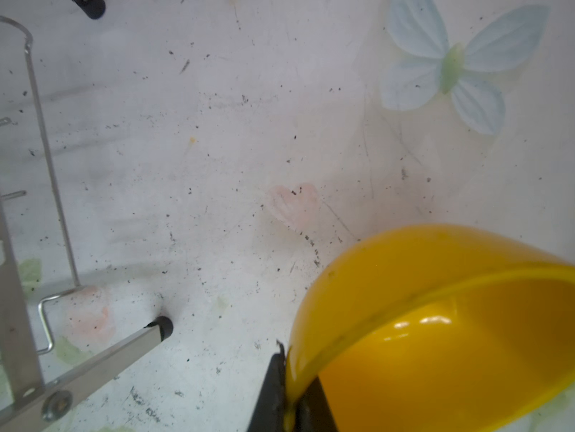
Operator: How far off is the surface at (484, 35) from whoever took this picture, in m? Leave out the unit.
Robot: 0.168
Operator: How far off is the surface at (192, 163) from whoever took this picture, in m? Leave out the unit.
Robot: 0.180
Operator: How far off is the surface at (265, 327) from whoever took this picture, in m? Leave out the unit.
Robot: 0.173
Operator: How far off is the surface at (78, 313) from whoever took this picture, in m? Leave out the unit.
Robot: 0.184
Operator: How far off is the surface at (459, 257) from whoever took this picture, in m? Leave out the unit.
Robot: 0.062
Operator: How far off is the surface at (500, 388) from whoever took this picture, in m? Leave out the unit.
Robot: 0.104
